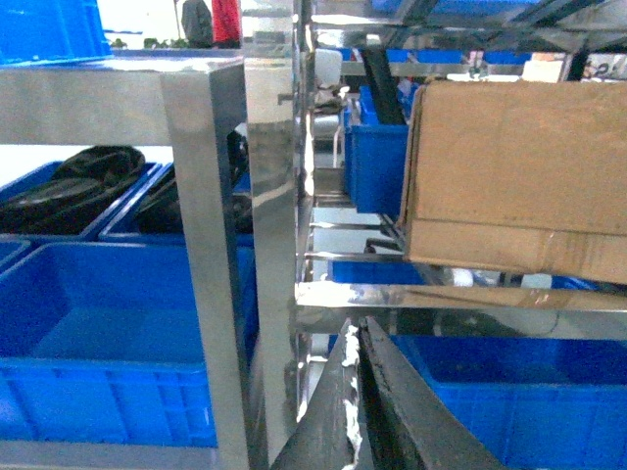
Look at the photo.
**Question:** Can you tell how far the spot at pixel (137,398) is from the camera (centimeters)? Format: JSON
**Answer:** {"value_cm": 52.8}

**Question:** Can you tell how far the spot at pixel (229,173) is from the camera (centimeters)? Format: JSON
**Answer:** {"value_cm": 36.0}

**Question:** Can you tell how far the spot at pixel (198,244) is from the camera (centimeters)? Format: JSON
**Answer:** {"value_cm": 36.7}

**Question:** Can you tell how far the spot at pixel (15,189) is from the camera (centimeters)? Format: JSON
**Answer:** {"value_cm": 103.4}

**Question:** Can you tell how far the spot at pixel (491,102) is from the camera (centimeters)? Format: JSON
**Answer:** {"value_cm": 40.3}

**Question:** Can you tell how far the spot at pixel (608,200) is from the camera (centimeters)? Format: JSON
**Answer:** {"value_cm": 39.9}

